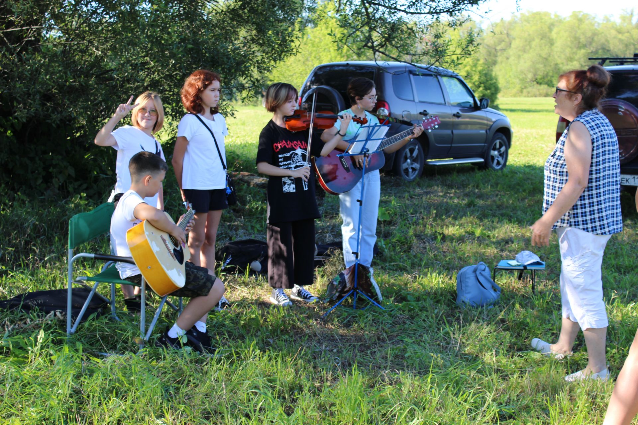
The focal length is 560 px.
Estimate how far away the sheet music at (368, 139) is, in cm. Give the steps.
Edges: (348, 152), (388, 126)
Physical size ≈ 36.8 cm
Apparent size = √((388 - 348)² + (152 - 126)²) = 48 px
Distance from the camera = focal length · physical size / apparent size = 560 · 36.8 / 48 = 429.3 cm
